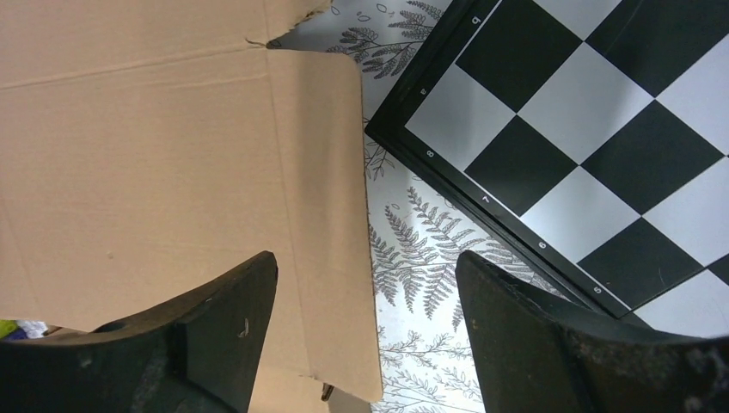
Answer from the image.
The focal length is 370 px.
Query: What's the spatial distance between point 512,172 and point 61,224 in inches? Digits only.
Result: 11.7
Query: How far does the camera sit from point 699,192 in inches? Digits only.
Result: 5.9
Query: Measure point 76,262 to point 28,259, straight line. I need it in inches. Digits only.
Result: 2.2
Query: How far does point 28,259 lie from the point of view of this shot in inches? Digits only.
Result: 11.2
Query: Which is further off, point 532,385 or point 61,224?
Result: point 61,224
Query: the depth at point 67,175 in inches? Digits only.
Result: 9.6
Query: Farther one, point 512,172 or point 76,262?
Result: point 76,262
